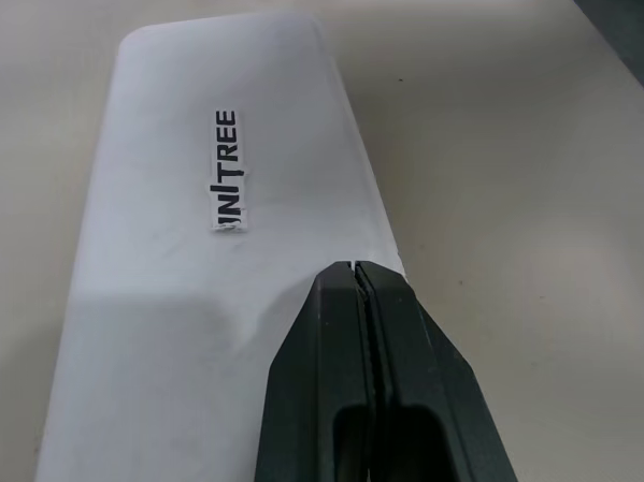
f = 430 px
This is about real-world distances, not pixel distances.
line length the point at column 112, row 246 to the point at column 231, row 345: 4.5 centimetres
the point at column 338, row 222 depth value: 11.3 centimetres
viewer distance to the point at column 170, row 307: 10.0 centimetres
camera depth of the point at column 381, row 306: 7.3 centimetres
the point at column 231, row 345 camera range: 9.4 centimetres
the point at column 112, row 246 distance from lens: 11.1 centimetres
the point at column 163, row 379 to the point at column 97, row 424 dist: 1.6 centimetres
the point at column 163, row 379 depth value: 9.1 centimetres
